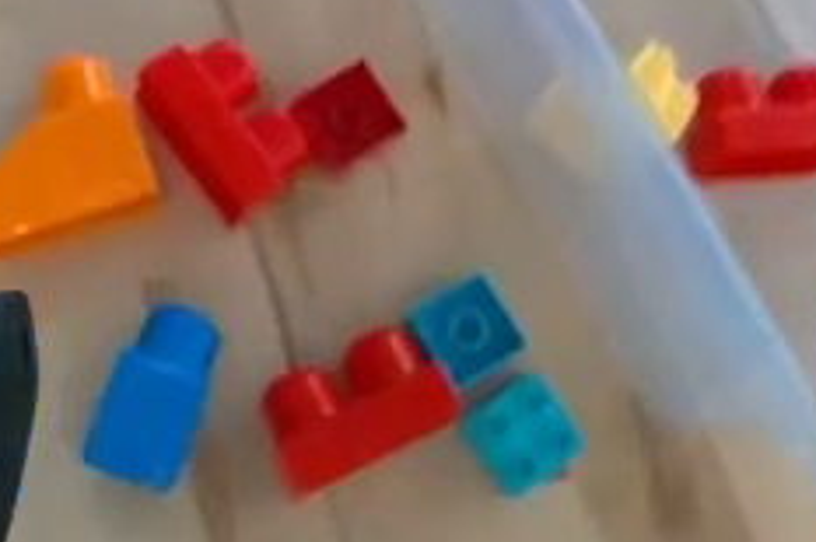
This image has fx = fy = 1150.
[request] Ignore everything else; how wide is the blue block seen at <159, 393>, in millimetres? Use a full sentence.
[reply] The physical width of the blue block seen at <159, 393> comes out to 34 millimetres.
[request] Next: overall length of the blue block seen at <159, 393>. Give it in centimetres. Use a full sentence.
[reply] Lengthwise, the blue block seen at <159, 393> comes in at around 5.9 centimetres.
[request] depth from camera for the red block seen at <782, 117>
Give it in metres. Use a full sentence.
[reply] The distance from the camera to the red block seen at <782, 117> is 0.424 metres.
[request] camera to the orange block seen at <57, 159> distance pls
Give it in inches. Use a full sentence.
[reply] The camera sees the orange block seen at <57, 159> at a depth of 15.3 inches.
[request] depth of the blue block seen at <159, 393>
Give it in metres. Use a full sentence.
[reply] The camera sees the blue block seen at <159, 393> at a depth of 0.373 metres.
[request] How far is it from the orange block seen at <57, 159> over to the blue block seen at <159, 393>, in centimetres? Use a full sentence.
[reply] The actual distance between the orange block seen at <57, 159> and the blue block seen at <159, 393> is close to 8.7 centimetres.
